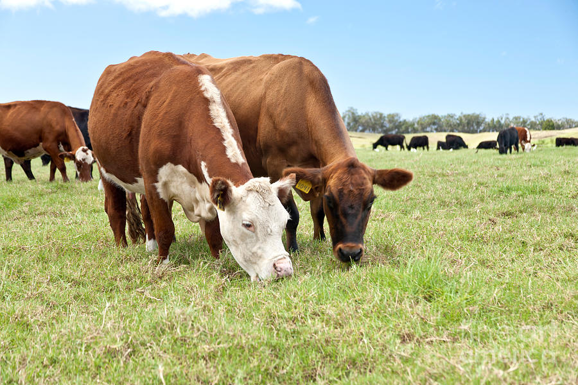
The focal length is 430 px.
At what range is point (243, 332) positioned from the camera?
2824mm

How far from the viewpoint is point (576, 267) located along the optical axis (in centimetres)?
379

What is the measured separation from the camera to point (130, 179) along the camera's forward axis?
5480 mm

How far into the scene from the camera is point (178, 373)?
240 cm

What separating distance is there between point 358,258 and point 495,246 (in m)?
1.75

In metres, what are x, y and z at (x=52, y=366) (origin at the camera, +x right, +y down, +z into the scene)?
(-1.41, 1.04, 2.58)

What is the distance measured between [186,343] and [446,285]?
200 centimetres

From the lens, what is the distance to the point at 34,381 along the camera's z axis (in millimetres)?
2432

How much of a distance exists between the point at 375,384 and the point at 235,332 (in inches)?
37.7

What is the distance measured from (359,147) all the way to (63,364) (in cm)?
6410

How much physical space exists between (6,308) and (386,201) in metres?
6.32

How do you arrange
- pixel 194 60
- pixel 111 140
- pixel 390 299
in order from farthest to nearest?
pixel 194 60 > pixel 111 140 > pixel 390 299

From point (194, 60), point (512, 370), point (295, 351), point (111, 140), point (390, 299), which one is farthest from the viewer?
point (194, 60)

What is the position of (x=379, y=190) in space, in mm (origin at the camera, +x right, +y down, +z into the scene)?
(2028, -36, 9672)

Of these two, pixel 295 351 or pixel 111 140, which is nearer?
pixel 295 351

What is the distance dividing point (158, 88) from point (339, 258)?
9.15ft

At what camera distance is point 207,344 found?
269cm

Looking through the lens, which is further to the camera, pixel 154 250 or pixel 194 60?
pixel 194 60

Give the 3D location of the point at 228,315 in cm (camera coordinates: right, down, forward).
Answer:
(-44, 89, 315)

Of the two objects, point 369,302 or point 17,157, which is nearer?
point 369,302

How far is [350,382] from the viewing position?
2.29 metres

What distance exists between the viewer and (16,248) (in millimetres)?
5270

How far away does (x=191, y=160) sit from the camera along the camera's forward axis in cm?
446
